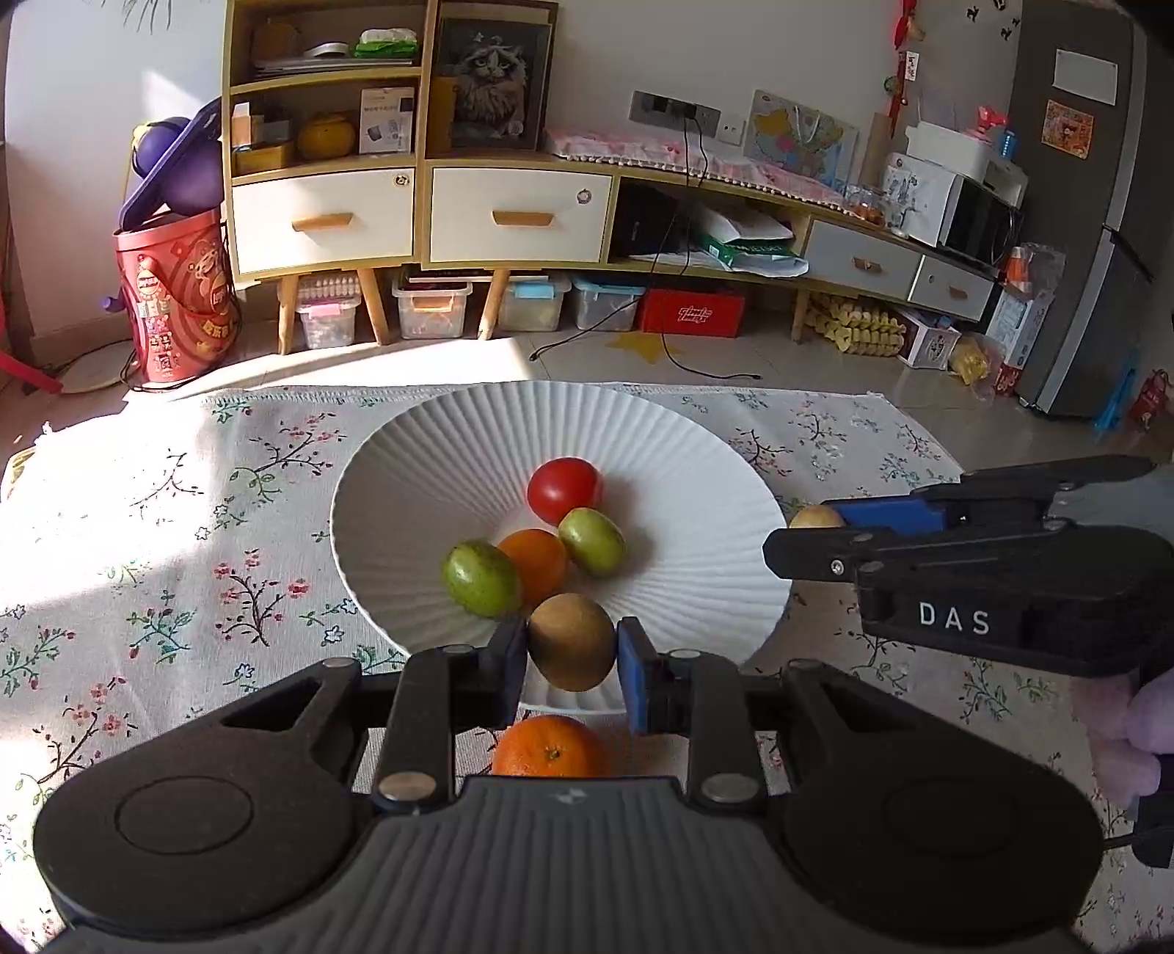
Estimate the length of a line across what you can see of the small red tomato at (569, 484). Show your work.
Real size ≈ 3.9 cm
Edges: (528, 505), (598, 471)
Apparent size = √((598 − 528)² + (505 − 471)²) = 78 px
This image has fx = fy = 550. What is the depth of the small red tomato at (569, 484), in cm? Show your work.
Depth = focal length × real size ÷ apparent size = 550 × 3.9 ÷ 78 = 27.5 cm
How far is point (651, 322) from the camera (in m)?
1.293
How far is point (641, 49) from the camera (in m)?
0.994
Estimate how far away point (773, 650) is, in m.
0.249
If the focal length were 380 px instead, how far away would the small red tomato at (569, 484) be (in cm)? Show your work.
Depth = focal length × real size ÷ apparent size = 380 × 3.9 ÷ 78 = 19.0 cm
